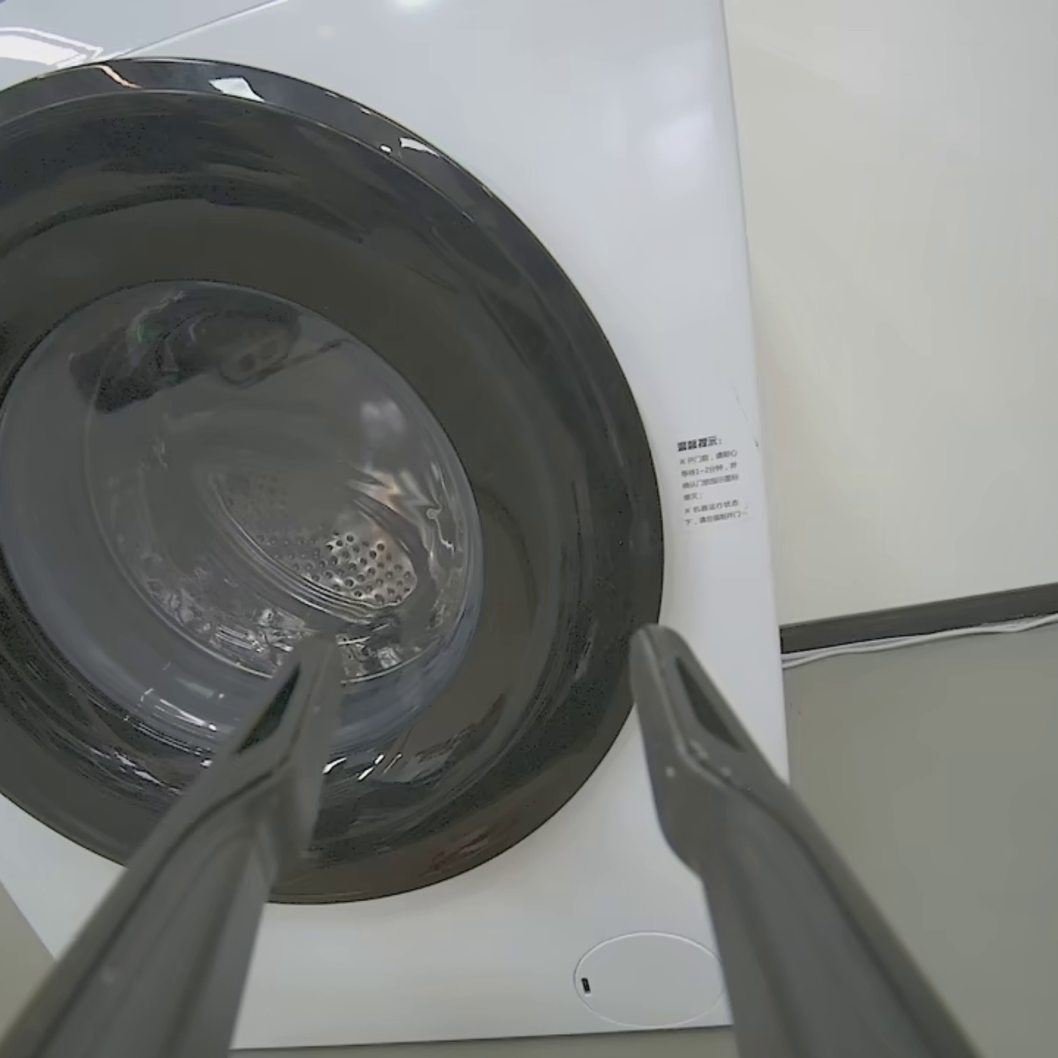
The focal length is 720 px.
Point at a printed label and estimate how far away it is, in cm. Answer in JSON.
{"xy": [707, 457], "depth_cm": 38.0}
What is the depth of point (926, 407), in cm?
89.8
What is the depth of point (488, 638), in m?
0.439
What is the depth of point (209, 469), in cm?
46.0
